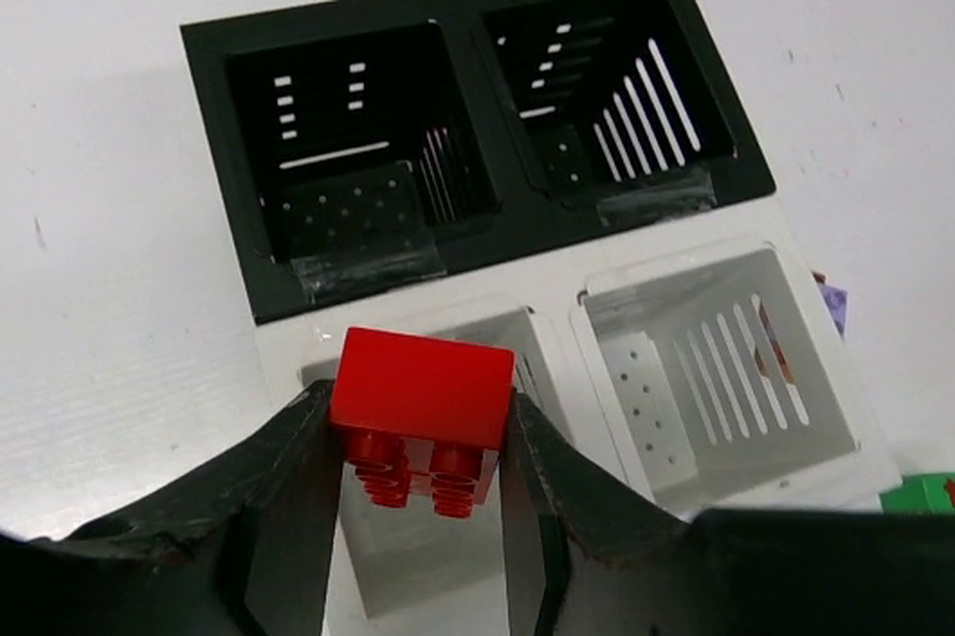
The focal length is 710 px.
With respect to the gripper tips, the lateral displacement of the green lego at (923,492) is 236 mm right.
The forward offset of the green lego at (923,492) from the gripper's fingertips along the gripper's pointing direction is 74 mm.
